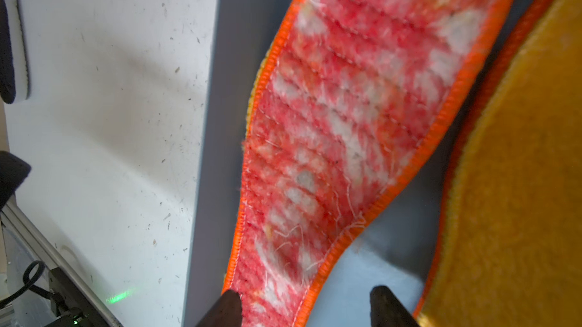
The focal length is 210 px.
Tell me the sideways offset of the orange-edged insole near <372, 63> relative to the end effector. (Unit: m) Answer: 0.026 m to the right
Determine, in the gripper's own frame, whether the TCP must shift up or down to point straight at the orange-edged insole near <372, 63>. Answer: Up
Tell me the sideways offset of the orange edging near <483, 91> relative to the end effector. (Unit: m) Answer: 0.066 m to the right
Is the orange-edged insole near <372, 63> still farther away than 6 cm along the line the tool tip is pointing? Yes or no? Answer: No
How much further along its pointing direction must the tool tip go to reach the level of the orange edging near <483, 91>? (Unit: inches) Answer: 0.9 in
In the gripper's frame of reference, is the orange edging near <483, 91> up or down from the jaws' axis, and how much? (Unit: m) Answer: 0.080 m up
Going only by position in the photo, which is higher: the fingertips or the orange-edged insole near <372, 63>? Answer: The orange-edged insole near <372, 63>
